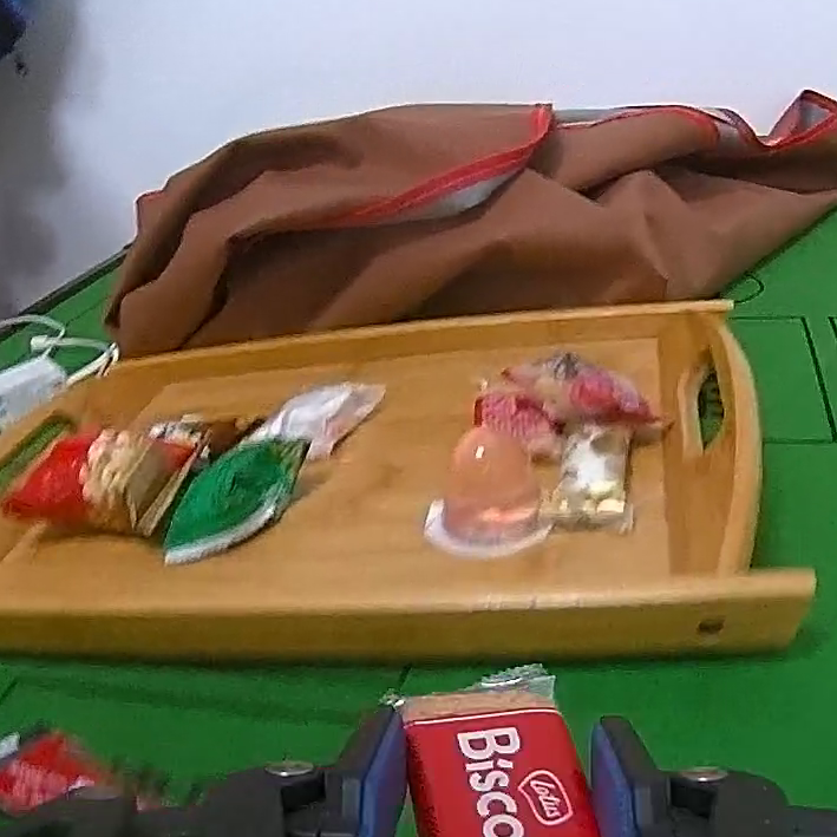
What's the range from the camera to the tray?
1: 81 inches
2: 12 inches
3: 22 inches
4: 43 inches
2: 12 inches

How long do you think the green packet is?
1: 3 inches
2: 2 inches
1: 3 inches

